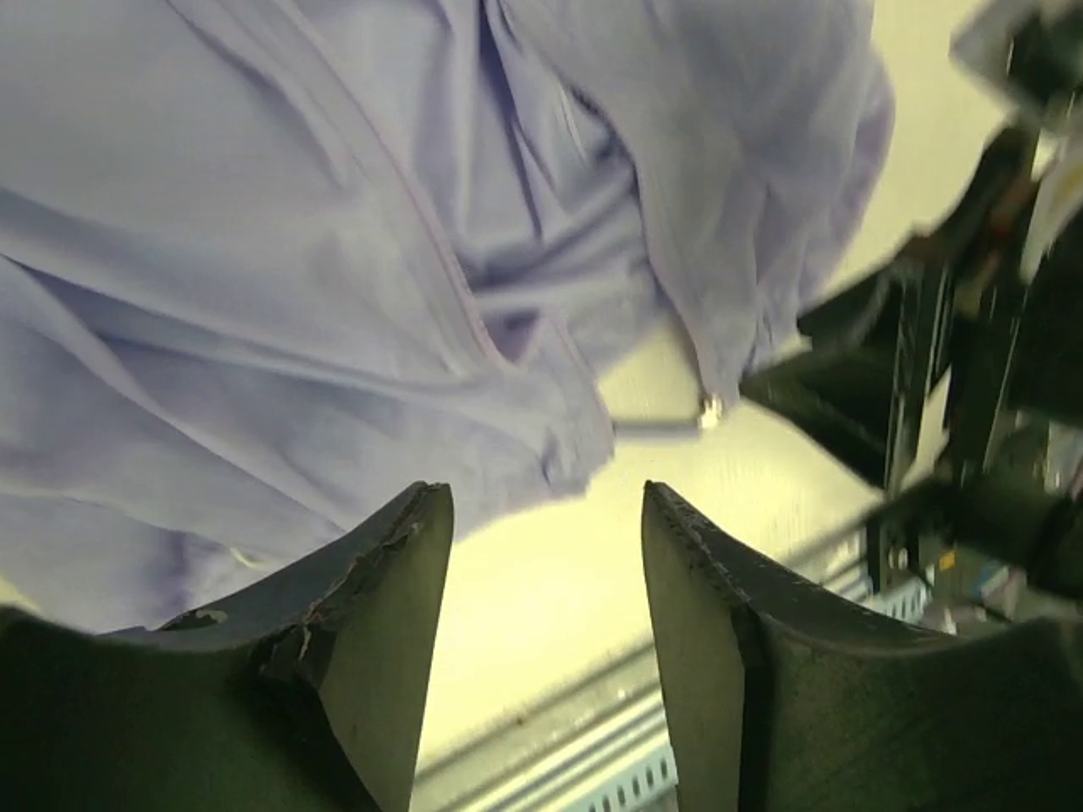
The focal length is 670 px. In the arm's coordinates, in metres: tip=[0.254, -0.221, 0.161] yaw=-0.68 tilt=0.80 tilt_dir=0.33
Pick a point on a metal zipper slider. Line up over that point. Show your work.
Metal zipper slider: pixel (709, 408)
Spot straight below the gripper: (398, 399)
Offset right in the image ~ 0.173 m
Offset up in the image ~ -0.027 m
Image right, in the arm's axes = (cos(yaw), sin(yaw)) = (cos(-0.68), sin(-0.68)) = (0.778, -0.629)
Image up, in the arm's axes = (-sin(yaw), cos(yaw)) = (0.629, 0.778)
Move = offset right * image right + offset up * image up = 0.173 * (0.778, -0.629) + (-0.027) * (0.629, 0.778) = (0.118, -0.130) m
New position = tip + move = (0.254, -0.221) + (0.118, -0.130) = (0.372, -0.351) m
Length of the move = sqrt(0.118**2 + (-0.130)**2) = 0.176 m
Lined up before moving (within 0.02 m)? 0.176 >= 0.02, so no
